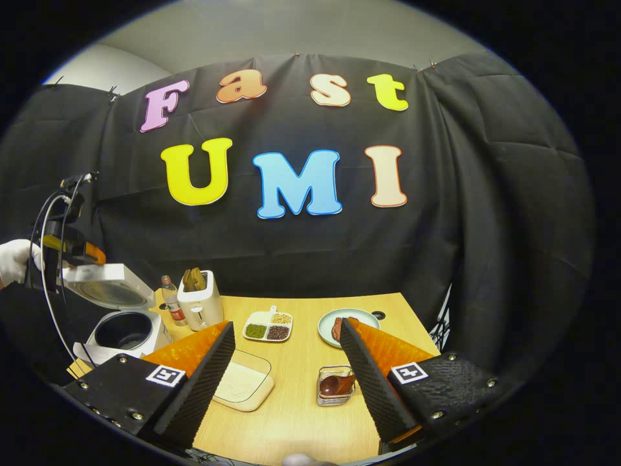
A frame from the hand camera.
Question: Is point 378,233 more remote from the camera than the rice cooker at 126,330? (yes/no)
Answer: yes

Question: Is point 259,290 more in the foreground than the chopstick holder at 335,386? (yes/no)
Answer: no

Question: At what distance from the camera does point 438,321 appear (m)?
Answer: Point 438,321 sits about 0.881 m away.

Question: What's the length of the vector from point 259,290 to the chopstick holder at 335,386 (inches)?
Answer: Around 25.1 in, point to point.

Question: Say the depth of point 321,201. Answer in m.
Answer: Estimated at 0.820 m.

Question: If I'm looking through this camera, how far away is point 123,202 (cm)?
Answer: Roughly 70.1 cm.

